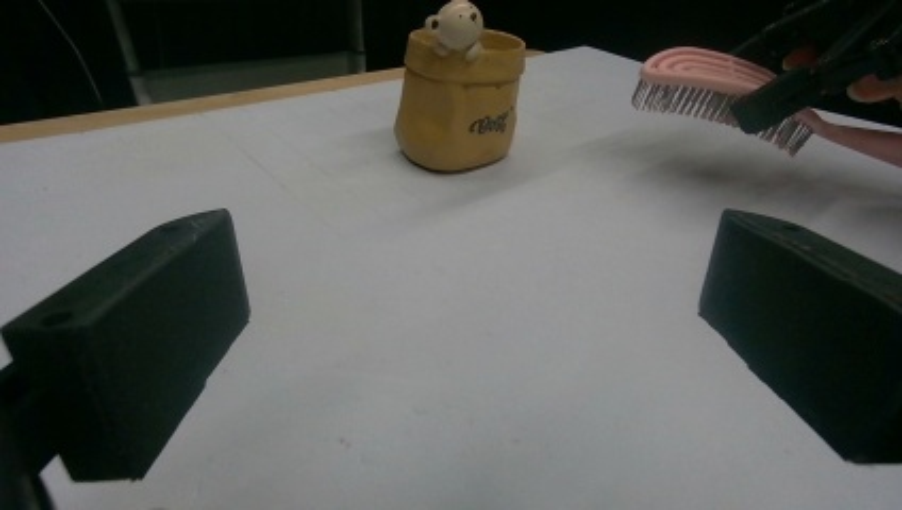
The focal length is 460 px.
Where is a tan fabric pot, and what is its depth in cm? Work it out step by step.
Pixel: (460, 98)
Edges: (448, 171), (465, 53)
Apparent span = sqrt((465 - 448)^2 + (171 - 53)^2) = 119 px
True span ≈ 7.3 cm
Distance = focal length * true span / apparent span = 460 * 7.3 / 119 = 28.2 cm
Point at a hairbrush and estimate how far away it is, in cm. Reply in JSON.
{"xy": [717, 94], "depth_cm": 29.4}
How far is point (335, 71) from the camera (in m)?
1.76
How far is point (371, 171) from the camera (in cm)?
30.8
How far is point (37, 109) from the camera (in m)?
1.27
